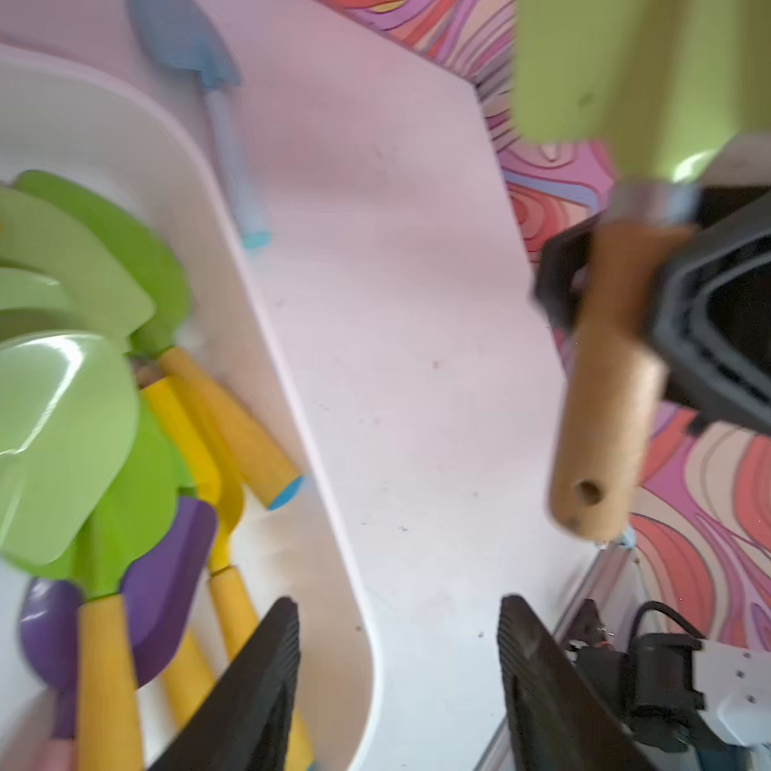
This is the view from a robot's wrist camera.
Query: To end up at the blue shovel @ (219, 128), should the storage box @ (354, 599) be nudged left or right?
Result: Left
Query: Does the green shovel @ (607, 400) have to be shifted right or left in the frame to come in line with the gripper?
Result: Left
Query: The storage box @ (354, 599) doesn't move. Which direction in the frame, up or down, does the blue shovel @ (219, 128) have to travel to reach it?
Result: Down
Query: When the green shovel @ (607, 400) is moved over to the storage box @ (354, 599), does it end up farther from the camera or closer to it?
Result: Farther
Query: The blue shovel @ (219, 128) stays put; to reach it, must the green shovel @ (607, 400) move farther from the camera or closer to it?
Result: Farther
